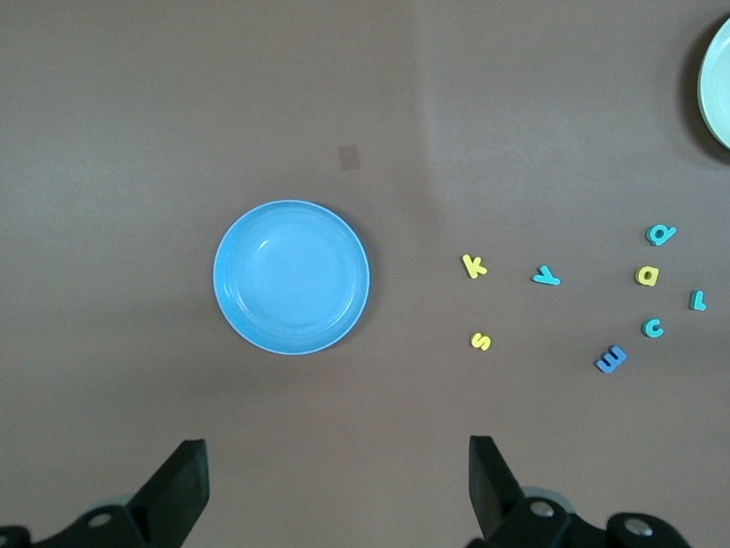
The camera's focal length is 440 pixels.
**Do you know how wide the blue plate at pixel (290, 267) is?**
~19.6 centimeters

